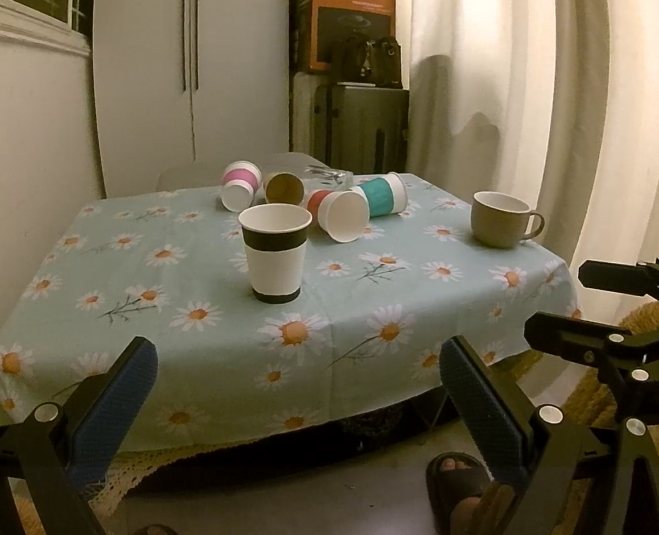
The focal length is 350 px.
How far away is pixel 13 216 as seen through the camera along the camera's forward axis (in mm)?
675

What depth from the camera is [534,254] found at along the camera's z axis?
0.497 m

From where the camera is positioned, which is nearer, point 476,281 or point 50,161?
point 476,281

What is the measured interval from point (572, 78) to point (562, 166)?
0.251 meters

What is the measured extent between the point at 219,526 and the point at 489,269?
0.600 m

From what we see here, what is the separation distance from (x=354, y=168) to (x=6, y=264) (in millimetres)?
1308

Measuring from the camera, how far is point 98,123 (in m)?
1.349

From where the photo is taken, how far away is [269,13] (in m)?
1.397

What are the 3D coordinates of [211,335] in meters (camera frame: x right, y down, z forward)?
(-0.112, 0.067, 0.320)

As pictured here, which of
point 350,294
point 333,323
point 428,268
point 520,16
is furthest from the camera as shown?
point 520,16

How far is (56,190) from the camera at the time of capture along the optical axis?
98.1 cm

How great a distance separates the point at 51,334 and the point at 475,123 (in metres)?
1.330

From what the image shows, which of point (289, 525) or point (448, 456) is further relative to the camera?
point (448, 456)

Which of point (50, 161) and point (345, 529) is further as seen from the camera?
point (50, 161)

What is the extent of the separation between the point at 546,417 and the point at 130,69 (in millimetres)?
1856

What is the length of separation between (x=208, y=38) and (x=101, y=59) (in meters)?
0.547

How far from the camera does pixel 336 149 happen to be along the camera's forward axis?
1.409 metres

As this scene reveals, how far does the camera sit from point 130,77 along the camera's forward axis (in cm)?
130.8

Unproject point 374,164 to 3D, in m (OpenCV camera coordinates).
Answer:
(0.194, -0.433, 1.440)

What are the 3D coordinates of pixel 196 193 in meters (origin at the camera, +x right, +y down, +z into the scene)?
(-0.277, -0.153, 0.688)

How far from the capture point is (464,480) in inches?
20.22

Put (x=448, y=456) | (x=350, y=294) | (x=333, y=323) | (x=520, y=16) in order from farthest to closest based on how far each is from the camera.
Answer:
(x=520, y=16) > (x=448, y=456) > (x=350, y=294) > (x=333, y=323)

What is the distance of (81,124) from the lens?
1.204 meters
